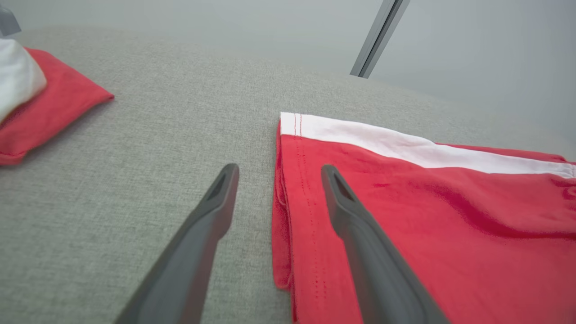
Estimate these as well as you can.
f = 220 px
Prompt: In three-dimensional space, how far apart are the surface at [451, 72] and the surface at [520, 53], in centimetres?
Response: approximately 19.2 cm

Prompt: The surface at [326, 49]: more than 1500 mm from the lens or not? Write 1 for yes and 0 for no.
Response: 0

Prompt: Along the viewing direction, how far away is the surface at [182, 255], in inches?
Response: approximately 2.4 in

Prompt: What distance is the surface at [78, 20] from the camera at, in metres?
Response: approximately 0.533 m

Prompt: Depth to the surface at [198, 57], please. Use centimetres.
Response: approximately 27.2 cm

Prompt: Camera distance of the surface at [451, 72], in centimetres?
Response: approximately 64.5 cm

